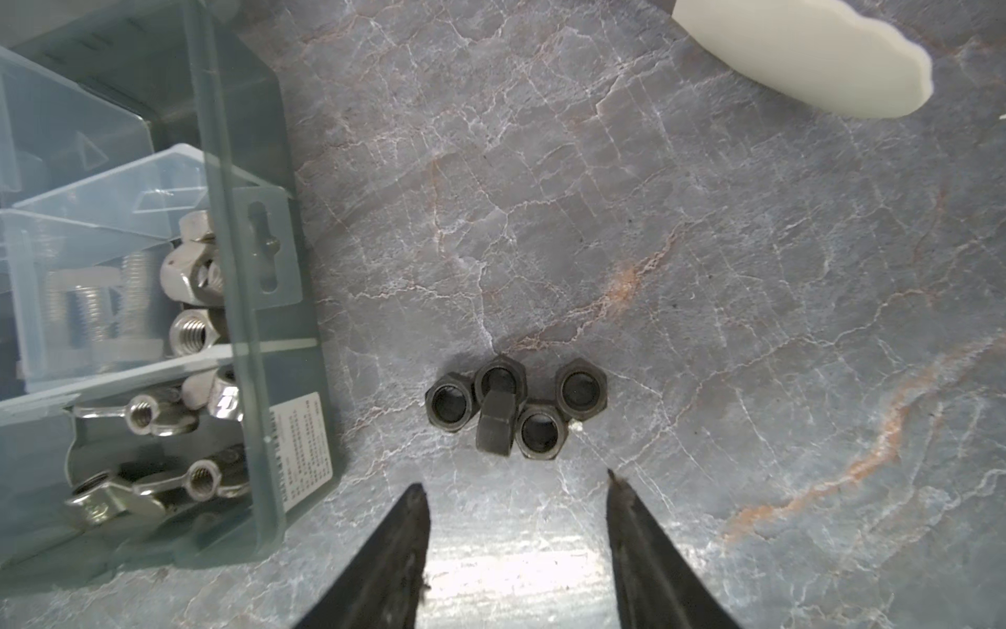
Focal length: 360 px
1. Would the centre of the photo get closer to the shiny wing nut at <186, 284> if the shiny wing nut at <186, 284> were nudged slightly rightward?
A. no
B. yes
B
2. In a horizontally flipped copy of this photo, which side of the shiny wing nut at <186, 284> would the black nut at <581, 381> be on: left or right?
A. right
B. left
B
